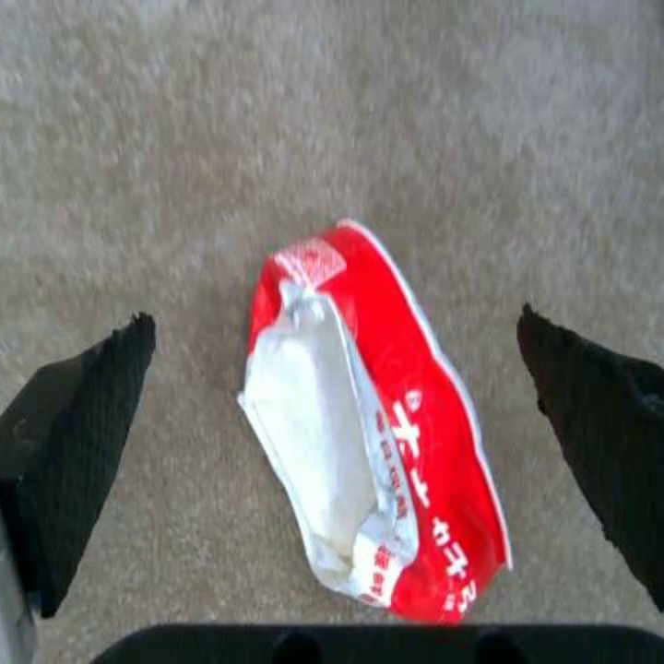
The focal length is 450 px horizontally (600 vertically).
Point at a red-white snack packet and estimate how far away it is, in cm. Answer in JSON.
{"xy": [359, 409], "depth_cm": 17.6}
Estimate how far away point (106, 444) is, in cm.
9.7
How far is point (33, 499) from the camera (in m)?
0.07
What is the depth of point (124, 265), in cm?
22.2
